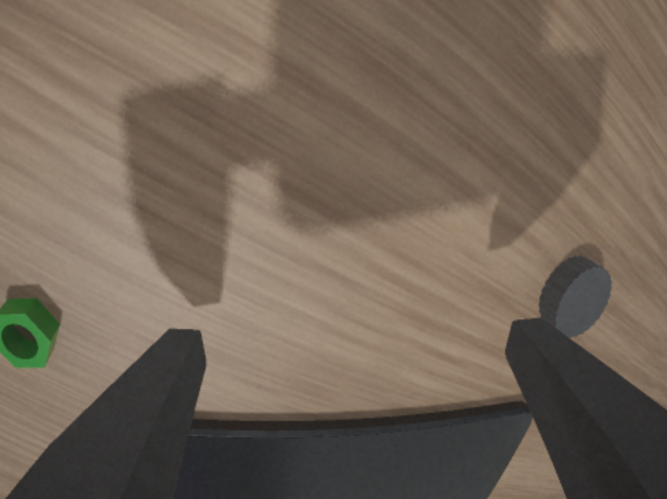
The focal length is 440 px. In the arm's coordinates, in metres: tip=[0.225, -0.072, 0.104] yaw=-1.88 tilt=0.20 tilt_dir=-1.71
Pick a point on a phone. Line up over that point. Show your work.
Phone: pixel (341, 472)
Where the gripper would land: (335, 297)
Gap right in the image ≈ 0.001 m
Gap up in the image ≈ -0.075 m
Image right, in the arm's axes = (cos(yaw), sin(yaw)) = (cos(-1.88), sin(-1.88)) = (-0.304, -0.953)
Image up, in the arm's axes = (-sin(yaw), cos(yaw)) = (0.953, -0.304)
Move = gap right × image right + gap up × image up = 0.001 × (-0.304, -0.953) + (-0.075) × (0.953, -0.304) = (-0.072, 0.022) m
Target = tip + move = (0.225, -0.072) + (-0.072, 0.022) = (0.153, -0.050) m
Length of the move = √((-0.072)² + 0.022²) = 0.075 m
Lined up to begin with (within 0.02 m)? 0.075 ≥ 0.02, so no
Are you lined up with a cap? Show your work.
Cap: pixel (575, 295)
Where the gripper would land: (335, 297)
Gap right in the image ≈ 0.090 m
Gap up in the image ≈ -0.009 m
Image right, in the arm's axes = (cos(yaw), sin(yaw)) = (cos(-1.88), sin(-1.88)) = (-0.304, -0.953)
Image up, in the arm's axes = (-sin(yaw), cos(yaw)) = (0.953, -0.304)
Move = gap right × image right + gap up × image up = 0.090 × (-0.304, -0.953) + (-0.009) × (0.953, -0.304) = (-0.036, -0.083) m
Target = tip + move = (0.225, -0.072) + (-0.036, -0.083) = (0.189, -0.155) m
Length of the move = √((-0.036)² + (-0.083)²) = 0.090 m
Lined up (within 0.02 m)? 0.090 ≥ 0.02, so no
